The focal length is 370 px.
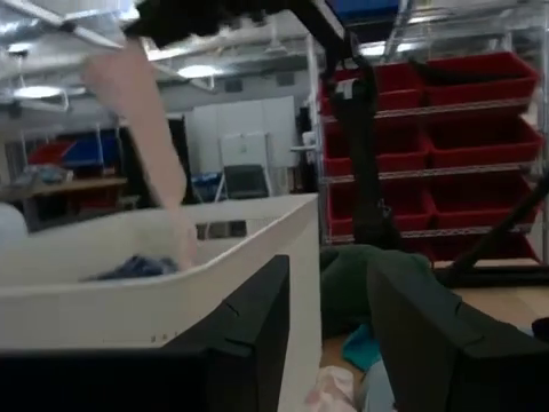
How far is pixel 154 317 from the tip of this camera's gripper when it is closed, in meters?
0.086

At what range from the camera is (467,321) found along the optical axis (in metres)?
0.065

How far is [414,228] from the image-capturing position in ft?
6.801

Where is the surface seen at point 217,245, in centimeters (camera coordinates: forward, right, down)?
(53.1, -7.9, 5.6)

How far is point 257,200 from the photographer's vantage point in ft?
1.678

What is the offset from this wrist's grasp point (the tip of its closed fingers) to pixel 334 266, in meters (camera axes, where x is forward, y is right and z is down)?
(0.454, 0.075, 0.072)

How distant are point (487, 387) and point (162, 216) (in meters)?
0.534

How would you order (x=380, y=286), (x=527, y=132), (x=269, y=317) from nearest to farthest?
(x=269, y=317), (x=380, y=286), (x=527, y=132)

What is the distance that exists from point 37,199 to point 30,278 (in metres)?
3.962

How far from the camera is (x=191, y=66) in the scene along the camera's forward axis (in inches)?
216.46

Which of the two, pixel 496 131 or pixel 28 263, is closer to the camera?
pixel 28 263

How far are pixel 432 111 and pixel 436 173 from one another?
36.1 centimetres

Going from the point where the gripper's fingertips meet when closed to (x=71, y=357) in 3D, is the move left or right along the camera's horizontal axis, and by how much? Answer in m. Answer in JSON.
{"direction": "left", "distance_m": 0.037}

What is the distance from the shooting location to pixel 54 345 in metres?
0.169

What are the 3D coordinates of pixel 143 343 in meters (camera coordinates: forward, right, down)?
(0.160, -0.055, 0.058)

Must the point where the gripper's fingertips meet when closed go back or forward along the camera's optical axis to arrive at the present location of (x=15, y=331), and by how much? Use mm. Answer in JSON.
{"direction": "forward", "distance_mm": 64}

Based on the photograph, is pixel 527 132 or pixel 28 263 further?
pixel 527 132

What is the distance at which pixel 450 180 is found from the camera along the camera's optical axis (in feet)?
6.971

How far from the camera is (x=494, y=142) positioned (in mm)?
2121

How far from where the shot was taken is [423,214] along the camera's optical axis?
6.686ft

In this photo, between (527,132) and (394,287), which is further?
(527,132)

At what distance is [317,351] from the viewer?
16.03 inches

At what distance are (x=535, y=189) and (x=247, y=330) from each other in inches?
30.77

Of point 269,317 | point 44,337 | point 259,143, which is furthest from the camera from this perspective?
point 259,143

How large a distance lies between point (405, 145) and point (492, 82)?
580 millimetres

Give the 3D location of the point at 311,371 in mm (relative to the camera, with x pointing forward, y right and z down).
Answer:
(374, 38, 169)

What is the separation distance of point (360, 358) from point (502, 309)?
0.287 metres
